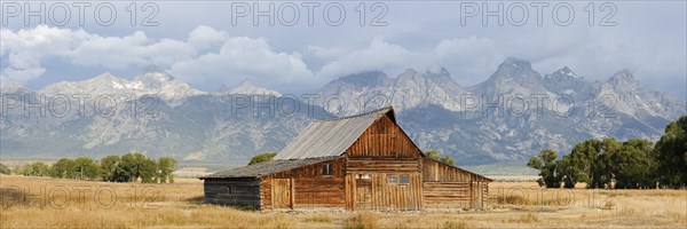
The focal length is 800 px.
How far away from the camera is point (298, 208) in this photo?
50188 millimetres

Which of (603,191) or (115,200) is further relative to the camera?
(603,191)

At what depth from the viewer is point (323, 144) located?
189 ft

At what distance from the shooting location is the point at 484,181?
56344 mm

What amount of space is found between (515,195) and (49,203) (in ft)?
120

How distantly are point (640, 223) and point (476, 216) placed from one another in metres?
9.06

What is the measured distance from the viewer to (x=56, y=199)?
167 ft

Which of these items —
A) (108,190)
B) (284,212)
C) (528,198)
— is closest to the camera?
(284,212)

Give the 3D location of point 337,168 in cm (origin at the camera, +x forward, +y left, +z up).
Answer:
(5188, 41, -354)

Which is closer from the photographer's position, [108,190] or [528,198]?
[528,198]

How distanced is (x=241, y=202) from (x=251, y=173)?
2136 millimetres

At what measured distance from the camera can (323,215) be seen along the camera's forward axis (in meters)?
41.8

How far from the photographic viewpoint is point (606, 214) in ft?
142

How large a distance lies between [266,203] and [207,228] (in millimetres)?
19949

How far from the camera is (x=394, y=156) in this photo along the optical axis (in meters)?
53.4

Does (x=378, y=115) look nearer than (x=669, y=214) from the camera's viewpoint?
No

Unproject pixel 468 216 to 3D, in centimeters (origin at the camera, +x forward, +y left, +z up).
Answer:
(4303, -676, -553)

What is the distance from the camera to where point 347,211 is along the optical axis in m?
51.1

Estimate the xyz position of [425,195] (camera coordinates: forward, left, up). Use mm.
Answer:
(54031, -5546, -5468)

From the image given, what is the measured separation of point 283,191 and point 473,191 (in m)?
14.0

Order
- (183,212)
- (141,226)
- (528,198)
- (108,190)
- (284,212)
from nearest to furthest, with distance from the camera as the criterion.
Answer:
(141,226), (183,212), (284,212), (528,198), (108,190)

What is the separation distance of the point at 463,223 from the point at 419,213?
705 inches

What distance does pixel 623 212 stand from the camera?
1757 inches
